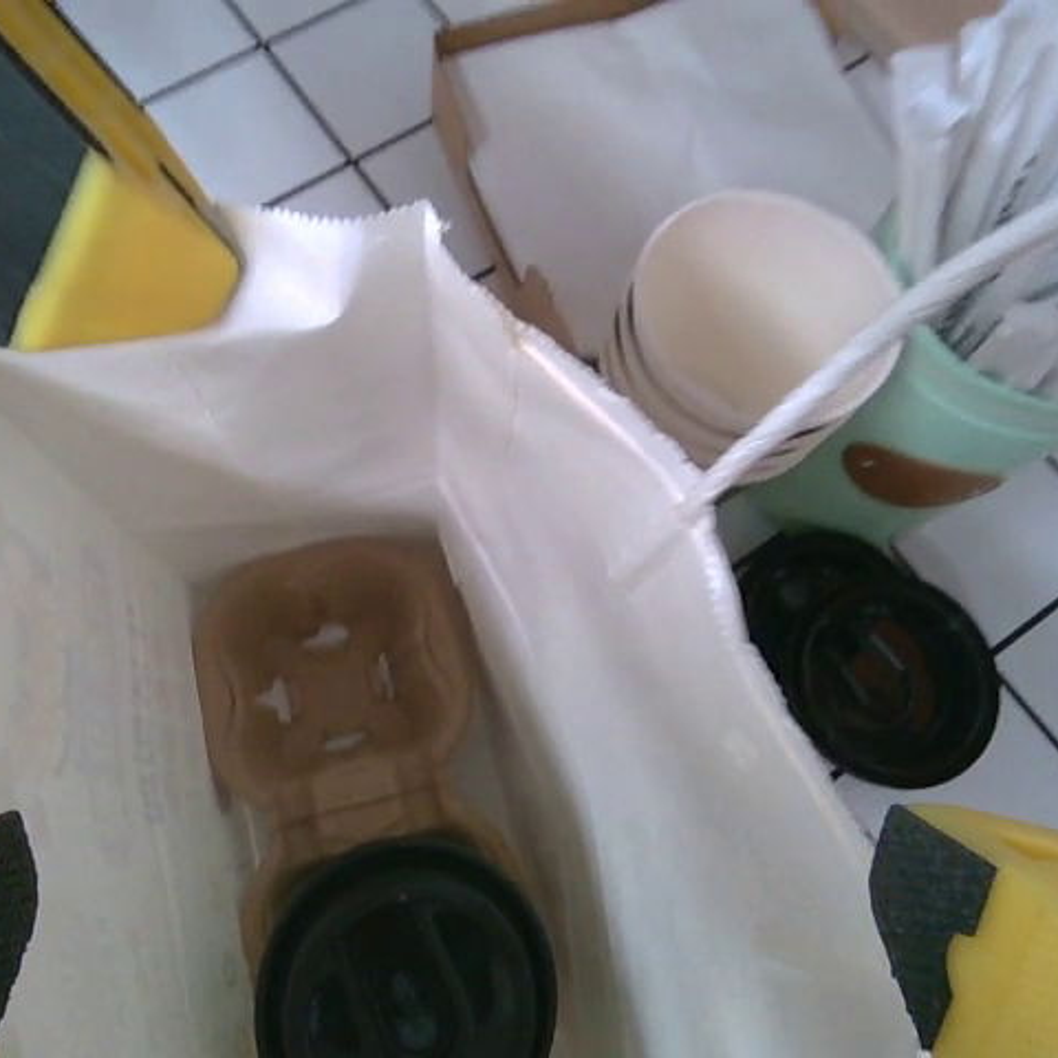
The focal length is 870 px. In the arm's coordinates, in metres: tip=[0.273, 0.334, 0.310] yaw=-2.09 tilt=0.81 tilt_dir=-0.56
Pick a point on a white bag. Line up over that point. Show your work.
White bag: pixel (23, 519)
Spot straight below the gripper: (422, 858)
Error right in the image ≈ -0.095 m
Error up in the image ≈ 0.076 m
Image right, in the arm's axes = (cos(yaw), sin(yaw)) = (cos(-2.09), sin(-2.09)) = (-0.496, -0.868)
Image up, in the arm's axes = (-sin(yaw), cos(yaw)) = (0.868, -0.496)
Move = error right * image right + error up * image up = -0.095 * (-0.496, -0.868) + 0.076 * (0.868, -0.496) = (0.113, 0.045) m
Goal = tip + move = (0.273, 0.334) + (0.113, 0.045) = (0.386, 0.379) m
Length of the move = sqrt(0.113^2 + 0.045^2) = 0.122 m
Lined up to begin with (within 0.02 m)? 0.122 >= 0.02, so no
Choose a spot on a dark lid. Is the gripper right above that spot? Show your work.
Dark lid: pixel (411, 953)
Spot straight below the gripper: (422, 858)
Error right in the image ≈ -0.003 m
Error up in the image ≈ -0.026 m
Image right, in the arm's axes = (cos(yaw), sin(yaw)) = (cos(-2.09), sin(-2.09)) = (-0.496, -0.868)
Image up, in the arm's axes = (-sin(yaw), cos(yaw)) = (0.868, -0.496)
Move = error right * image right + error up * image up = -0.003 * (-0.496, -0.868) + (-0.026) * (0.868, -0.496) = (-0.021, 0.015) m
Goal = tip + move = (0.273, 0.334) + (-0.021, 0.015) = (0.252, 0.349) m
Length of the move = sqrt((-0.021)^2 + 0.015^2) = 0.026 m
Lined up (within 0.02 m)? 0.026 >= 0.02, so no
